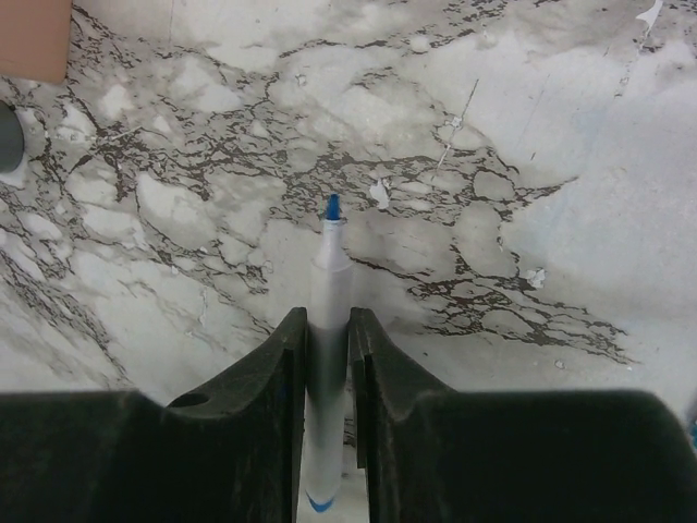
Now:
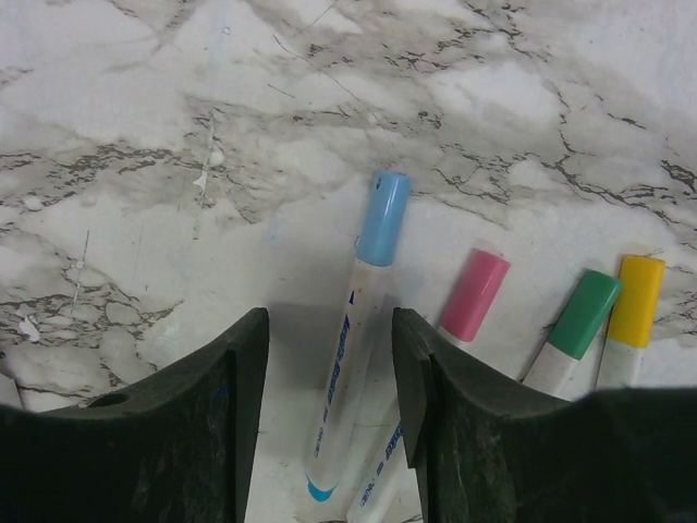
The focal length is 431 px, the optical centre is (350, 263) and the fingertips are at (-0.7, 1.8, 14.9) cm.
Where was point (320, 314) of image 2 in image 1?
out of view
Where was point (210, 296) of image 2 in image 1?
[617, 174]
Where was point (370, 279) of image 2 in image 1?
out of view
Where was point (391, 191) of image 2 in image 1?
out of view
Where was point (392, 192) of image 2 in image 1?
out of view
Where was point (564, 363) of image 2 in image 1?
out of view
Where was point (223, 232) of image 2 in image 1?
[663, 88]
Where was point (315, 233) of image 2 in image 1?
out of view
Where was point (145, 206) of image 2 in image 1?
[559, 49]
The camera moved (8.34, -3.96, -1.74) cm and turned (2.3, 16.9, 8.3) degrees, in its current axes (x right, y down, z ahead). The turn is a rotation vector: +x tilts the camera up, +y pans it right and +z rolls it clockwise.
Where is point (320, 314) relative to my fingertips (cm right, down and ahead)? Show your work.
In image 1: out of view, so can't triangulate
Depth ~ 15.6 cm
Right of the camera = (x - centre x) * depth / focal length = (320 - 350) * 15.6 / 431 = -1.1 cm
Down from the camera = (y - centre y) * depth / focal length = (314 - 263) * 15.6 / 431 = 1.8 cm
Offset = (right, down, depth) - fingertips = (-1.1, 1.8, 15.6) - (-0.7, 1.8, 14.9) = (-0.4, 0.0, 0.7) cm
Between the fingers? yes
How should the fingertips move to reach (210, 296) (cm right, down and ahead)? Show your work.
In image 1: (617, 174)
Lens distortion: small
With the camera's turn undone = (617, 174) rotated by (-2.3, -16.9, -8.3) degrees = (452, 177)
Parallax in x = 452 - 210 = 242 px
Pixels from centre = 452 - 350 = 102 px
Depth = (focal length * move right - pixels from centre * move ahead) / parallax = (431 * 8.34 - 102 * (-1.74)) / 242 = (3594.54 - (-177.48)) / 242 = 3772.02 / 242 = 15.6 cm
Right of the camera = (x - centre x) * depth / focal length = (210 - 350) * 15.6 / 431 = -5.1 cm
Down from the camera = (y - centre y) * depth / focal length = (296 - 263) * 15.6 / 431 = 1.2 cm
Offset = (right, down, depth) - fingertips = (-5.1, 1.2, 15.6) - (-0.7, 1.8, 14.9) = (-4.4, -0.6, 0.7) cm
Between the fingers? maybe
